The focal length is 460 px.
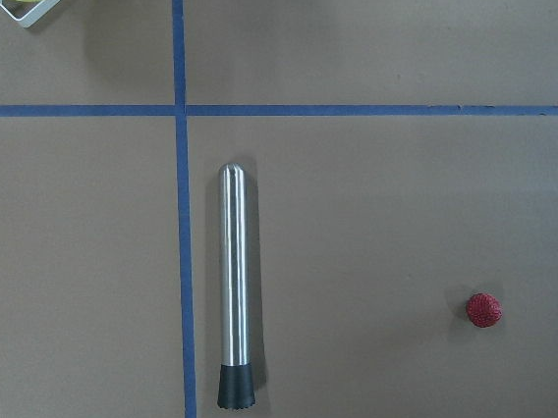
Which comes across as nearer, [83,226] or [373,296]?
[83,226]

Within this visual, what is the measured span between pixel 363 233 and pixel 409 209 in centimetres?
5.0

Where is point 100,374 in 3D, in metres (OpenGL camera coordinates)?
(-0.152, -0.142, -0.391)

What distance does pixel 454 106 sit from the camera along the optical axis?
443 millimetres

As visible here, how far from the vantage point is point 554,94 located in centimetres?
45.6

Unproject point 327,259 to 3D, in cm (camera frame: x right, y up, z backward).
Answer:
(4.5, -4.7, -42.0)

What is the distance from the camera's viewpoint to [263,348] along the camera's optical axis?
0.409 m

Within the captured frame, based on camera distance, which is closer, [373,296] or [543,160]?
[373,296]

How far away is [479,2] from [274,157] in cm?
25.9

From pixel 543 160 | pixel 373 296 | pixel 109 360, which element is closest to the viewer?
pixel 109 360

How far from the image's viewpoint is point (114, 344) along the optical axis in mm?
394

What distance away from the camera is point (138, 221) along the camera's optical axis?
0.403 m

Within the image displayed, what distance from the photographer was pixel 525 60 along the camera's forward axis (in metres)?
0.454

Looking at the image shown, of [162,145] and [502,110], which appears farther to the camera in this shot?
[502,110]

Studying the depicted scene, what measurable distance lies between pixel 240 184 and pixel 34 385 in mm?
241

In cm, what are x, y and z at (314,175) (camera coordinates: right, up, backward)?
(3.3, 3.1, -42.3)

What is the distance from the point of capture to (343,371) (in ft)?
1.363

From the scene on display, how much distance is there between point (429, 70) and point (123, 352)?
384 mm

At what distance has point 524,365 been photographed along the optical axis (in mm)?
435

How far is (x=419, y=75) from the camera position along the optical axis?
0.441 m

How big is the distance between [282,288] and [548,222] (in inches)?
10.79

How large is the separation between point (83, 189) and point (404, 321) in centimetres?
31.3

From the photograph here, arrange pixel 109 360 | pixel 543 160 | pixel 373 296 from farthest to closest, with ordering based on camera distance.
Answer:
pixel 543 160, pixel 373 296, pixel 109 360
